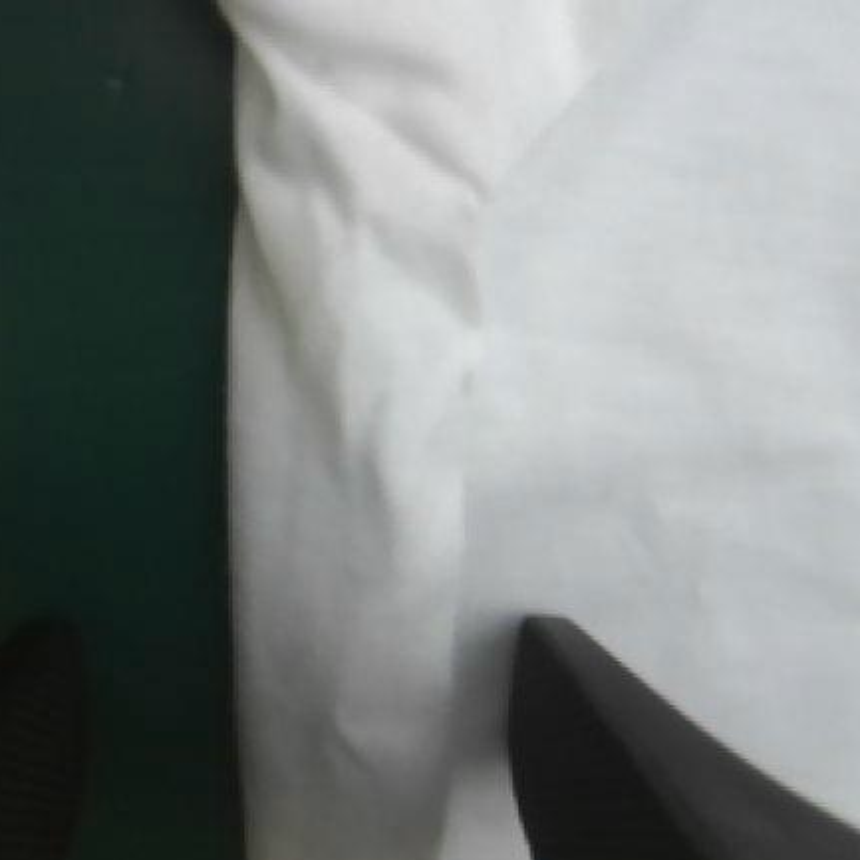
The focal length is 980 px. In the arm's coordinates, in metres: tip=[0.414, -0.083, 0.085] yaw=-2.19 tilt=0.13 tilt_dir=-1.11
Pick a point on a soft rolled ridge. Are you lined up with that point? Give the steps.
Soft rolled ridge: pixel (354, 499)
Where the gripper would land: (309, 685)
Gap right in the picture ≈ 0.005 m
Gap up in the picture ≈ 0.026 m
Picture right, in the arm's axes = (cos(yaw), sin(yaw)) = (cos(-2.19), sin(-2.19)) = (-0.580, -0.814)
Picture up, in the arm's axes = (-sin(yaw), cos(yaw)) = (0.814, -0.580)
Move = gap right × picture right + gap up × picture up = 0.005 × (-0.580, -0.814) + 0.026 × (0.814, -0.580) = (0.018, -0.019) m
Target = tip + move = (0.414, -0.083) + (0.018, -0.019) = (0.432, -0.102) m
Distance to move = √(0.018² + (-0.019)²) = 0.026 m
Lined up (within 0.02 m)? 0.026 ≥ 0.02, so no
